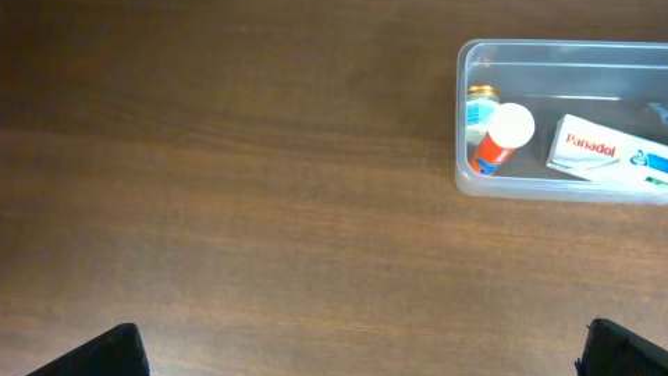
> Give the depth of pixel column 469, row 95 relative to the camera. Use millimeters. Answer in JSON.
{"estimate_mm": 440}
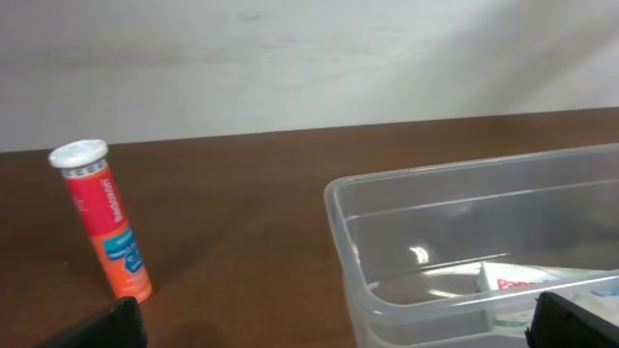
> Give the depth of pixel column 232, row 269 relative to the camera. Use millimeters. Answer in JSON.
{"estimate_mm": 368}
